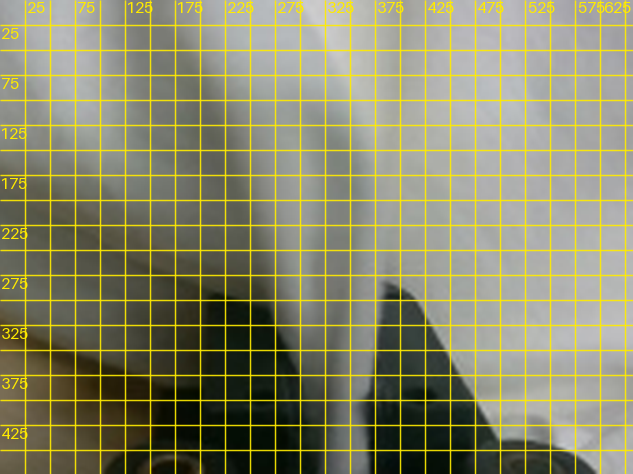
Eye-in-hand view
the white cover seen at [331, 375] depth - 8.6 centimetres
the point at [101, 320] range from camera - 9.4 centimetres
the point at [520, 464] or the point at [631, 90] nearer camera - The point at [520, 464]
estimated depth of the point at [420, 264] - 11.4 centimetres
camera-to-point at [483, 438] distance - 8.1 centimetres
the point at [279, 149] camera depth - 9.4 centimetres
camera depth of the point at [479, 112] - 12.8 centimetres
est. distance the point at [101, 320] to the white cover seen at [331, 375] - 2.9 centimetres
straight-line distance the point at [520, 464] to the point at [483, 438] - 0.8 centimetres
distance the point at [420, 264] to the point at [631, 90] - 5.4 centimetres
